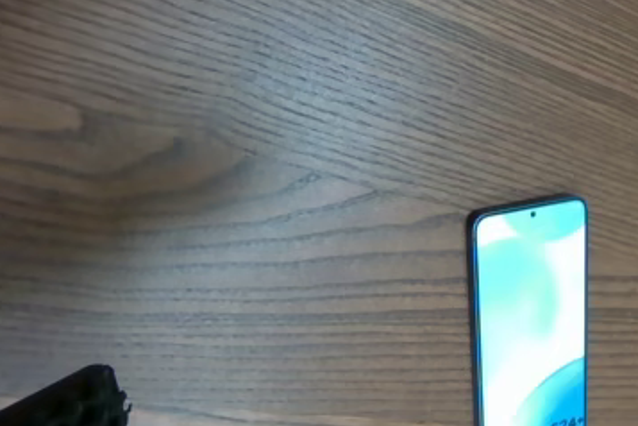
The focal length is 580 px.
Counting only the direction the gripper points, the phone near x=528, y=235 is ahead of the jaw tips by 0.205 m.
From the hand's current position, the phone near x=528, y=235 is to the right.
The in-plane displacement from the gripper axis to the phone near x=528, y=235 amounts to 0.068 m right and 0.088 m down.
